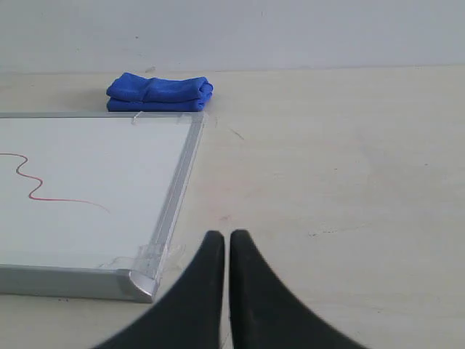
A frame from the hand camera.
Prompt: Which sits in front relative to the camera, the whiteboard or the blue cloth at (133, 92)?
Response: the whiteboard

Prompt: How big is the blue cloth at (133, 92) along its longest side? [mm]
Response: 158 mm or so.

